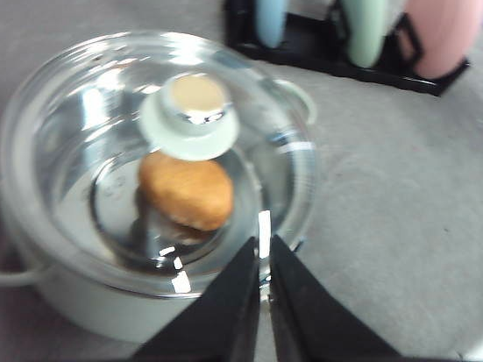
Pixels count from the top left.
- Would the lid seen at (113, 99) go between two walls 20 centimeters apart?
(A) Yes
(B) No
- B
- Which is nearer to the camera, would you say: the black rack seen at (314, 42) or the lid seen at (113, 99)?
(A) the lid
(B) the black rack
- A
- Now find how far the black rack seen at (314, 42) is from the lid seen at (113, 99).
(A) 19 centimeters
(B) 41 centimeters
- B
